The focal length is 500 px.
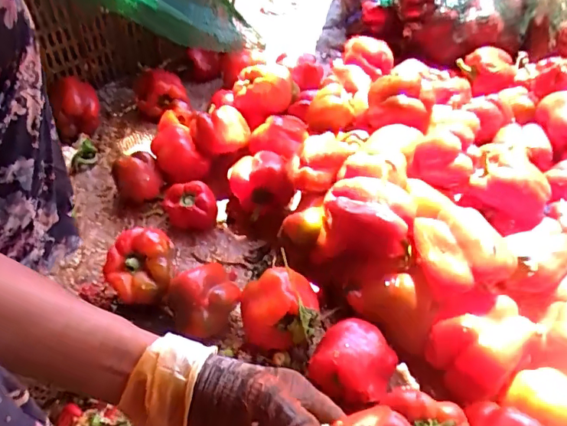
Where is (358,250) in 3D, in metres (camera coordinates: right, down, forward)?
(0.104, 0.051, 0.687)

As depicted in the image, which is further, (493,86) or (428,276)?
(493,86)

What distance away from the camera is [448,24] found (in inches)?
39.77

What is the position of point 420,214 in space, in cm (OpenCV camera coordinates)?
(18.1, 0.2, 65.6)

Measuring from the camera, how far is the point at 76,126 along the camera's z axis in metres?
0.918

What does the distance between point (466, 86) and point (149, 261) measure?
2.233 feet

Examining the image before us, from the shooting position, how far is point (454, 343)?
594 mm

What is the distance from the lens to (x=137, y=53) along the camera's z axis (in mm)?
1033

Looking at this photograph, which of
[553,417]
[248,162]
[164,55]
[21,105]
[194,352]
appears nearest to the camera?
[194,352]

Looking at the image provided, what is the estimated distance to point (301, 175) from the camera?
0.712m

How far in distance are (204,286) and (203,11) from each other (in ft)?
2.107

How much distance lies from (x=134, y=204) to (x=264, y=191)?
0.780ft

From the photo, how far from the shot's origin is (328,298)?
681 millimetres

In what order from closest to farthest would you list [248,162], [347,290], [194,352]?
[194,352], [347,290], [248,162]

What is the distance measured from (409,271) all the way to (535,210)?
21.4 cm

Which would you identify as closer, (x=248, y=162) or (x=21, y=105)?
(x=21, y=105)

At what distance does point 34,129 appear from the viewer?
448 mm

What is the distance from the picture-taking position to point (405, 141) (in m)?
0.719

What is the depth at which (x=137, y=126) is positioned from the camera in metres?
0.991

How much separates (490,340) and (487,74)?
620 mm

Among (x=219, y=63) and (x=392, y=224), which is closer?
(x=392, y=224)

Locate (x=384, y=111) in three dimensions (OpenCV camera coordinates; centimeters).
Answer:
(15.9, -16.0, 78.3)

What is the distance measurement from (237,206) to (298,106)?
212 millimetres
